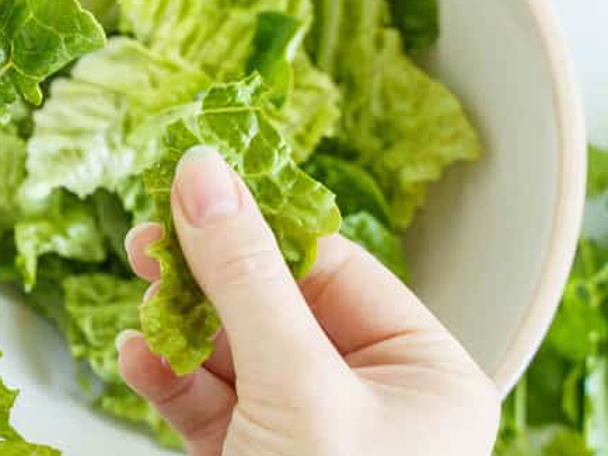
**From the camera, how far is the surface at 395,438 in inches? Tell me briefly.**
The surface at 395,438 sits about 25.0 inches away.

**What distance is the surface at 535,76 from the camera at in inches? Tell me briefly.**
29.4 inches or so.

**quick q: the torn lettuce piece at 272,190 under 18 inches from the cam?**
Nope

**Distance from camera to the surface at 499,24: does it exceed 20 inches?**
Yep

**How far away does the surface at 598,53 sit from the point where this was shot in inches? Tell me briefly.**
Close to 34.0 inches.

